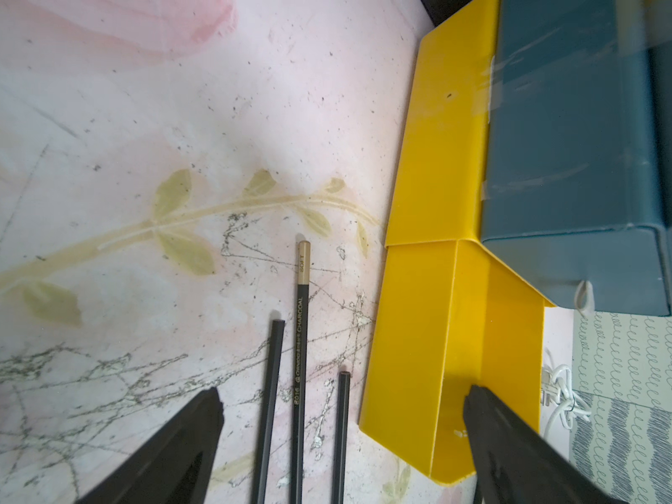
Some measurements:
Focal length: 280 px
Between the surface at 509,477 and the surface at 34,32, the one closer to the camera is the surface at 509,477.
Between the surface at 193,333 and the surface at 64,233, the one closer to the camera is the surface at 64,233.
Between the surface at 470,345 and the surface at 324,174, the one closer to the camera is the surface at 324,174.
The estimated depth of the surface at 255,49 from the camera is 168 mm.
